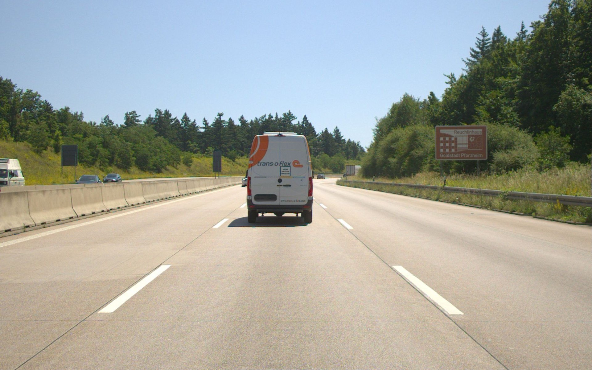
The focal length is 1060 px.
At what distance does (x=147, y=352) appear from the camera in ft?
28.7

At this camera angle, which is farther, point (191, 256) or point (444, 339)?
point (191, 256)

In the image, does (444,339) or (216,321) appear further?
(216,321)

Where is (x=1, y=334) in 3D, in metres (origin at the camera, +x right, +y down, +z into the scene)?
(-2.67, 1.39, 9.62)

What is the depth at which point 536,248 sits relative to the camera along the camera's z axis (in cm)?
2078

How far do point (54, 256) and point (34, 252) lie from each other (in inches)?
43.3

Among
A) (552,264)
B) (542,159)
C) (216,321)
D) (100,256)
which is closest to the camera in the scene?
(216,321)

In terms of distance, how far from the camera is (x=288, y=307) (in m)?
11.6

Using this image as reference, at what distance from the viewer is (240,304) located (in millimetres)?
11913

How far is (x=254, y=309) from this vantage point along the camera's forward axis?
37.4 feet

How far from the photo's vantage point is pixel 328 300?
12.3 meters

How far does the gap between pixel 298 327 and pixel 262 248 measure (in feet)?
33.9

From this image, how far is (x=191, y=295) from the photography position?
499 inches

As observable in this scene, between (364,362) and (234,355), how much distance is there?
3.53 ft

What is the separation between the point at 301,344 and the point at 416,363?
49.5 inches

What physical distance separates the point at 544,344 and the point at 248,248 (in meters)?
11.6

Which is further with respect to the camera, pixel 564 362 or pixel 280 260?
pixel 280 260

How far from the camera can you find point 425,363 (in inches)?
325

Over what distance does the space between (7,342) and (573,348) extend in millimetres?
4857

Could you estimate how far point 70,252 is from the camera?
19047 mm

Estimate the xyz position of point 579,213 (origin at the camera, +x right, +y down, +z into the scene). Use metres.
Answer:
(8.97, 1.01, 33.19)

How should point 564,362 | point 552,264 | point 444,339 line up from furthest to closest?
point 552,264, point 444,339, point 564,362

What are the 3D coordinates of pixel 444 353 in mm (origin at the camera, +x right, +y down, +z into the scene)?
(1251, 1425, 8780)
